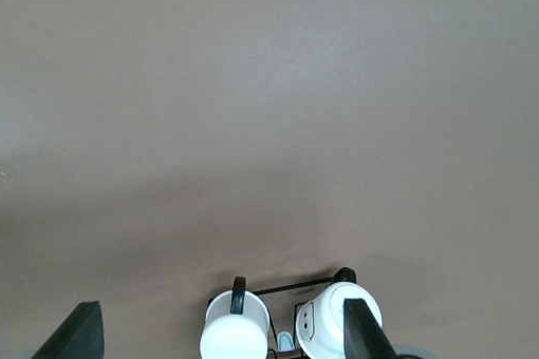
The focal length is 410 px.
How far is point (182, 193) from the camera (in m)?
0.646
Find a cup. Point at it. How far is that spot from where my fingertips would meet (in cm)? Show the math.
Where the fingertips would meet: pixel (224, 306), depth ≈ 16.4 cm
Cup: pixel (233, 345), depth ≈ 52.1 cm
Ahead = object depth − fingertip depth = 52.1 − 16.4 = 35.7 cm
Right of the fingertips ≈ -1.2 cm
Down from the fingertips ≈ 18.1 cm
Total distance = √(ahead² + right² + down²) = √(35.7² + (-1.2)² + 18.1²) = 40.0 cm
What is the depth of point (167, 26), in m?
0.609
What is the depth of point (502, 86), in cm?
62.1
